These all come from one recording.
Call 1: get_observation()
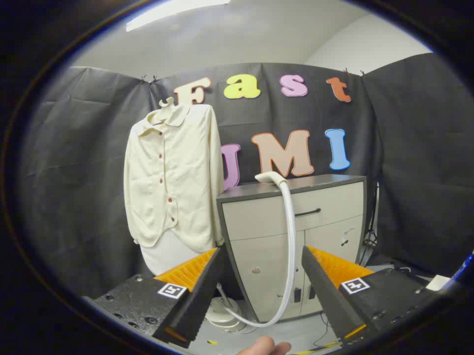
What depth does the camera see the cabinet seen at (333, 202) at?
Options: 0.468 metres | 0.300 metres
0.468 metres
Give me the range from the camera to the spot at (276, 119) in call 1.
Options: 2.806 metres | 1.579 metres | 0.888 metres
0.888 metres
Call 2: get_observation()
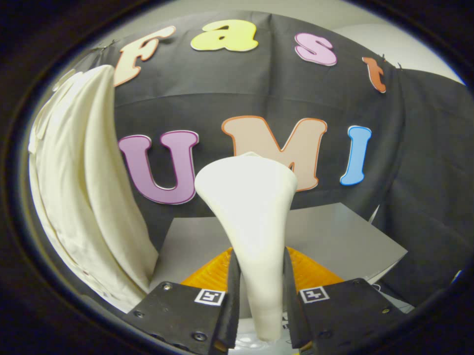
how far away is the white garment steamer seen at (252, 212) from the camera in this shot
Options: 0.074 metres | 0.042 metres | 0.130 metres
0.130 metres
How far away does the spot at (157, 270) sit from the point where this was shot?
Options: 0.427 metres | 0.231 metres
0.231 metres
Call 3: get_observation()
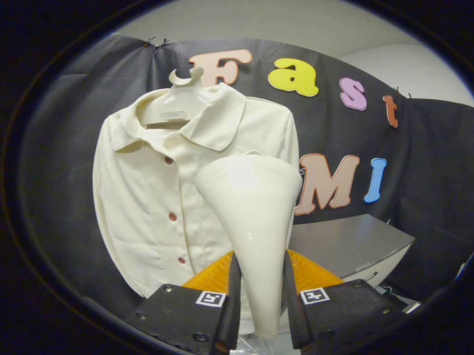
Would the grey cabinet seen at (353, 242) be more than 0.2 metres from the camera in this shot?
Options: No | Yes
Yes
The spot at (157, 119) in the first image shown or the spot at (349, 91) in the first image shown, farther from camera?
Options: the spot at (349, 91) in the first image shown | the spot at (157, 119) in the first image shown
the spot at (349, 91) in the first image shown
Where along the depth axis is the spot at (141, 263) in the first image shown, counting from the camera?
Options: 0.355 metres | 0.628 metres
0.628 metres
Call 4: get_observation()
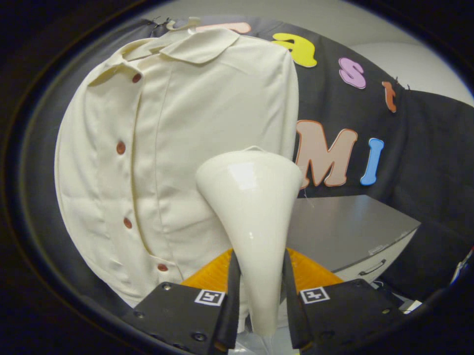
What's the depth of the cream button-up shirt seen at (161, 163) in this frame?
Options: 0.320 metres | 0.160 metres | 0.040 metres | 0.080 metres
0.160 metres
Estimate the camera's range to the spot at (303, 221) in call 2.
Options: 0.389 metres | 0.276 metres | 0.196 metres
0.389 metres
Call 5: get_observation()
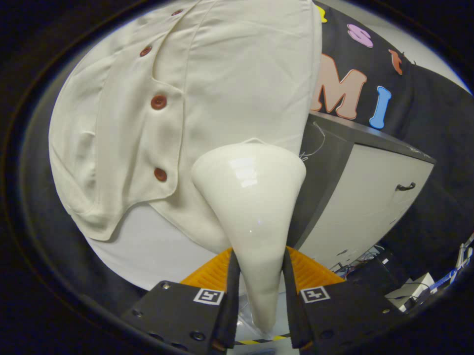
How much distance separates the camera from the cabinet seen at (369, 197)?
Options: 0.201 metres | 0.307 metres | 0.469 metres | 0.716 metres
0.201 metres
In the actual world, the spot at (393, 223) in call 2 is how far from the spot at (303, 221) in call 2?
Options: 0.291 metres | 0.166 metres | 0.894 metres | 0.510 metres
0.894 metres
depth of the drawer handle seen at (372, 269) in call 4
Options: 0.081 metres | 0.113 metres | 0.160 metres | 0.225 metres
0.225 metres
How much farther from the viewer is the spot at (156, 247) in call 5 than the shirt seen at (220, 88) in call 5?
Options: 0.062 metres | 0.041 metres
0.062 metres
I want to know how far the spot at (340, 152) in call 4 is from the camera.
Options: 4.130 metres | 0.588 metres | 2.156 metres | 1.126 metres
0.588 metres
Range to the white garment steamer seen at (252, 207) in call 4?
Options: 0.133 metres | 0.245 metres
0.133 metres
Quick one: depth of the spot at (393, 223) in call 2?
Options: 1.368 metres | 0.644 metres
0.644 metres
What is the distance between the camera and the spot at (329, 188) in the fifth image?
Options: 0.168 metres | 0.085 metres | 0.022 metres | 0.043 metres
0.168 metres
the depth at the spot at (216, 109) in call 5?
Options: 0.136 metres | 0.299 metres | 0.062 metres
0.136 metres
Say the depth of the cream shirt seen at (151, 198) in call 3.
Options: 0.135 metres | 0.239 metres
0.239 metres
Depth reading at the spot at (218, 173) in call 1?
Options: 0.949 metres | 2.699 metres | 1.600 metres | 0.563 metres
0.563 metres
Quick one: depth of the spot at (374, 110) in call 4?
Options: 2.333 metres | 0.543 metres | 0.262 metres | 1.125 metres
0.543 metres
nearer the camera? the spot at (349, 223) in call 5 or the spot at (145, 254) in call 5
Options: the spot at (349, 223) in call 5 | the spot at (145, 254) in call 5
the spot at (145, 254) in call 5
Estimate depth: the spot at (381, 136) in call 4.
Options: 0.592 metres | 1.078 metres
0.592 metres
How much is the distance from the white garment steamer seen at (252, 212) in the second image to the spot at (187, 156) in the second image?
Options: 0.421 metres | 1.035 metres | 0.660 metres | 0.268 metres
0.421 metres
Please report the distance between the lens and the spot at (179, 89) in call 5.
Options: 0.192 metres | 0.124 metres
0.124 metres
